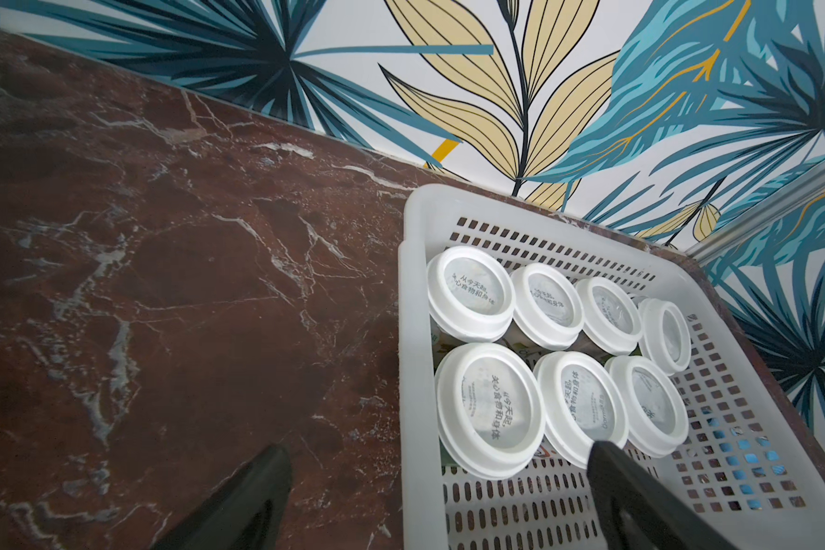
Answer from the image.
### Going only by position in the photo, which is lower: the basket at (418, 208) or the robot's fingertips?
the robot's fingertips

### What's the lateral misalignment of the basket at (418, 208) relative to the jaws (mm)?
14 mm to the left

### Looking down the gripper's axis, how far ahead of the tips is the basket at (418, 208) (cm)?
roughly 14.4 cm

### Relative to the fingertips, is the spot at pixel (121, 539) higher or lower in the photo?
lower

